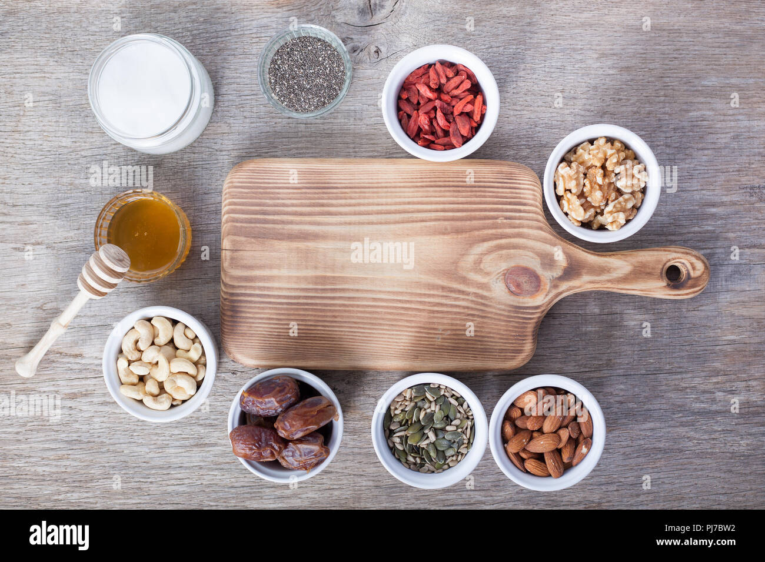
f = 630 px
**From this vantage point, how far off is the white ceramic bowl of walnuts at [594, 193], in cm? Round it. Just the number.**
47

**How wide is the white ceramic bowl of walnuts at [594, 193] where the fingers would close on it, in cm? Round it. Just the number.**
9

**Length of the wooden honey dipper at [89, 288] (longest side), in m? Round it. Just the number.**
0.12

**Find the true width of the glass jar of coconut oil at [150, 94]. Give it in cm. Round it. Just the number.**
9

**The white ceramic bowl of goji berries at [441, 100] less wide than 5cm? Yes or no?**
No.

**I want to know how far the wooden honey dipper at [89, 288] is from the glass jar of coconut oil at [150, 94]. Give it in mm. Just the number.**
157

